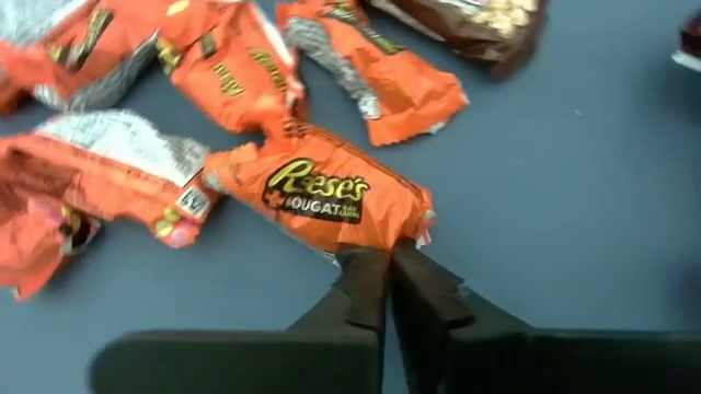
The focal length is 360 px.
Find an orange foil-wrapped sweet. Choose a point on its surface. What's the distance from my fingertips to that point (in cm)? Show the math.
Where the fingertips would meet: pixel (385, 262), depth ≈ 11.0 cm
Orange foil-wrapped sweet: pixel (340, 200), depth ≈ 10.1 cm
Ahead = object depth - fingertip depth = 10.1 - 11.0 = -0.9 cm
Right of the fingertips ≈ -1.4 cm
Down from the fingertips ≈ -1.9 cm
Distance = √(ahead² + right² + down²) = √((-0.9)² + (-1.4)² + (-1.9)²) = 2.5 cm
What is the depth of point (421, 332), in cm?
7.1
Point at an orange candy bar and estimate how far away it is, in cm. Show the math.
Location: (225, 55)
Opposite edges: (170, 78), (284, 46)
Size in pixels = √((284 - 170)² + (78 - 46)²) = 118 px
Physical size ≈ 3.9 cm
Distance from the camera = focal length × physical size / size in pixels = 360 × 3.9 / 118 = 11.9 cm
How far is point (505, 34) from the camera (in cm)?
11.5
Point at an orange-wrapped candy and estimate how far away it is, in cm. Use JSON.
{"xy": [47, 231], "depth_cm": 11.0}
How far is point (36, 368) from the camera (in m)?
0.110
